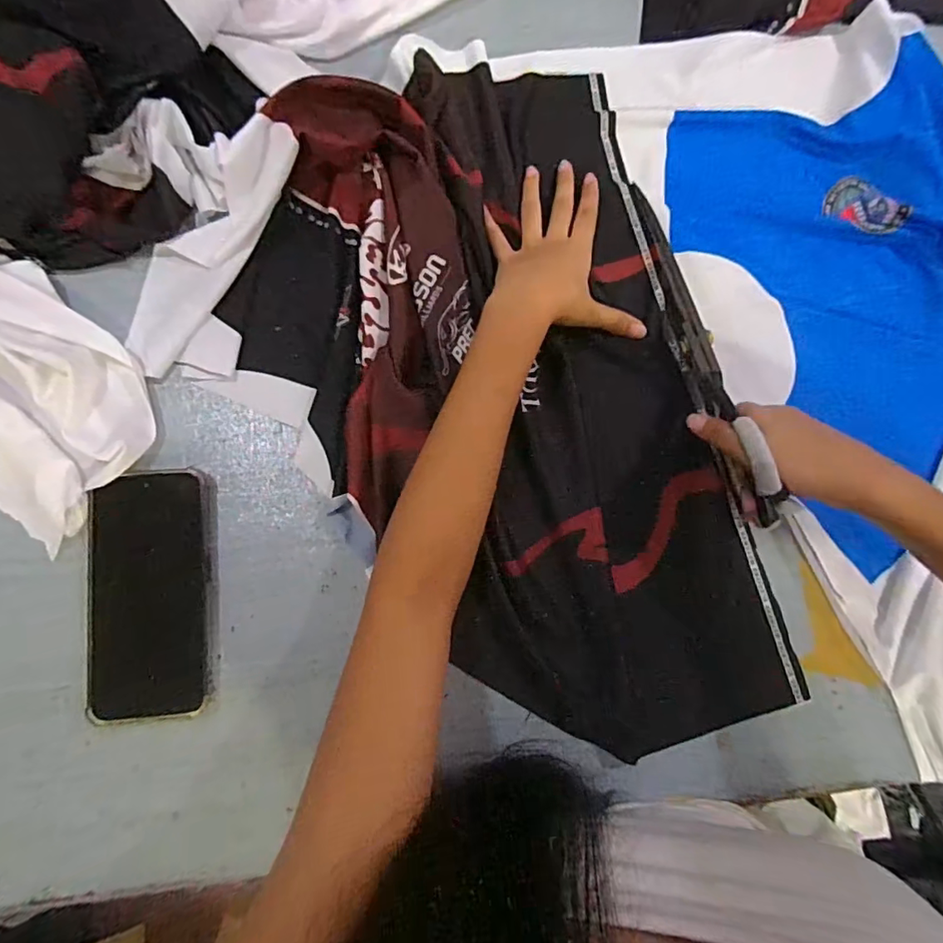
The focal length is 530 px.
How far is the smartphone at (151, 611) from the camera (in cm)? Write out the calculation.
Opposite edges: (151, 471), (151, 719)
True size across the view ≈ 17.4 cm
Apparent size = 719 − 471 = 248 px
Distance = focal length × true size / apparent size = 530 × 17.4 / 248 = 37.2 cm
